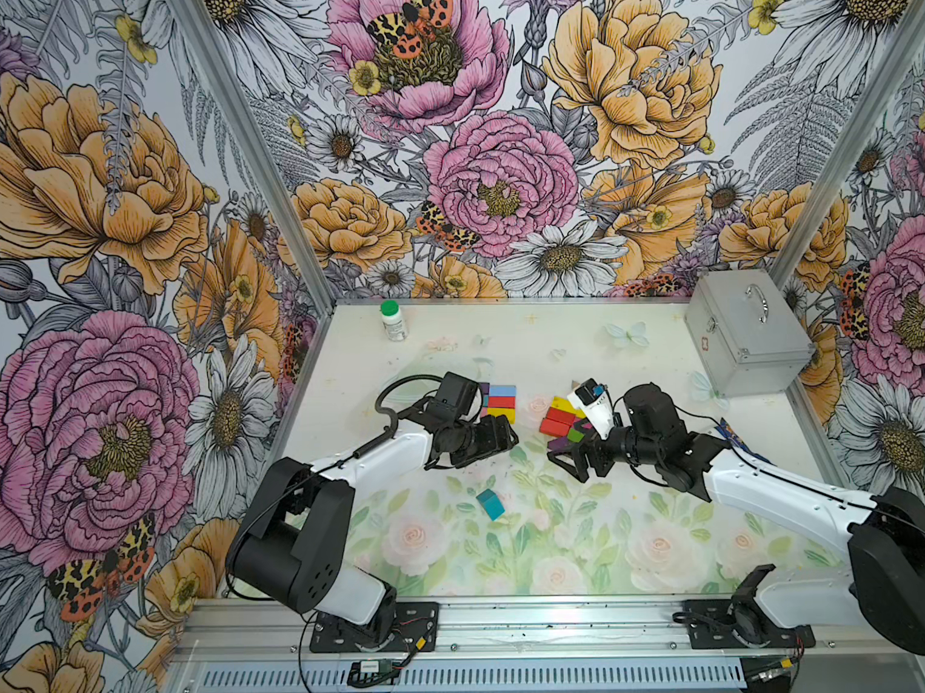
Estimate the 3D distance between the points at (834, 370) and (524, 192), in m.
0.79
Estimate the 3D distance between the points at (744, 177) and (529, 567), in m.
0.92
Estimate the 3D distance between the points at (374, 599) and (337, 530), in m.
0.24
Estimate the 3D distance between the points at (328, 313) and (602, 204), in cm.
78.3
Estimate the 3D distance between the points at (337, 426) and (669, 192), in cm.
89.6
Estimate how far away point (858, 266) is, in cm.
93.6
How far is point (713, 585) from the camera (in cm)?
80.2
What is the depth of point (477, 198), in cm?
104.0
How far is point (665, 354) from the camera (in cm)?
112.7
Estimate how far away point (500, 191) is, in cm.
102.6
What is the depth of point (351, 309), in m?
1.28
